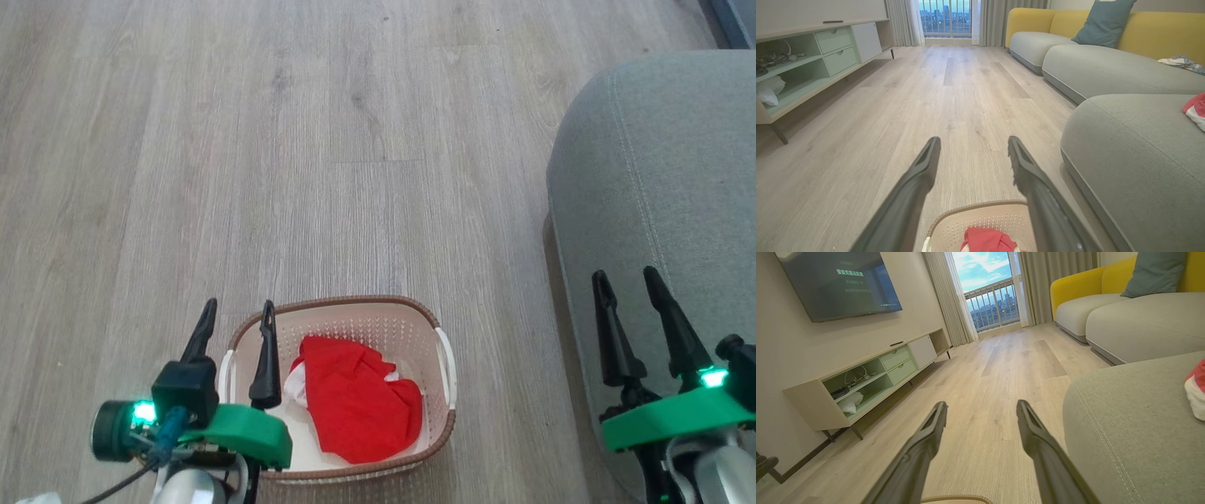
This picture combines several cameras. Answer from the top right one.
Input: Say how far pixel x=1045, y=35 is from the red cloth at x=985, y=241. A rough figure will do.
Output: 228 cm.
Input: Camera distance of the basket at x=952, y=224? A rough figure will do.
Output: 44 cm.
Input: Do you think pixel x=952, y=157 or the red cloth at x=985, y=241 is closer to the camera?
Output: The red cloth at x=985, y=241.
